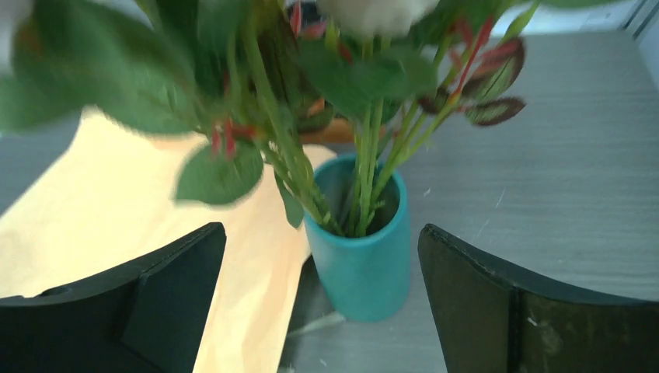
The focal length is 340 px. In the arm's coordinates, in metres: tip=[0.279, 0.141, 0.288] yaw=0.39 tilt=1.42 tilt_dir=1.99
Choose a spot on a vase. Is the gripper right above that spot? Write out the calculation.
Vase: at (362, 264)
Going straight down, the gripper lands at: (361, 329)
Error right in the picture ≈ 0.014 m
Error up in the picture ≈ 0.015 m
Picture right, in the arm's axes = (cos(yaw), sin(yaw)) = (cos(0.39), sin(0.39)) = (0.925, 0.380)
Picture up, in the arm's axes = (-sin(yaw), cos(yaw)) = (-0.380, 0.925)
Move = error right × picture right + error up × picture up = 0.014 × (0.925, 0.380) + 0.015 × (-0.380, 0.925) = (0.007, 0.019) m
New position = tip + move = (0.279, 0.141) + (0.007, 0.019) = (0.286, 0.160) m
Distance to move = √(0.007² + 0.019²) = 0.02025 m
Lined up (within 0.02 m)? 0.02025 ≥ 0.02, so no
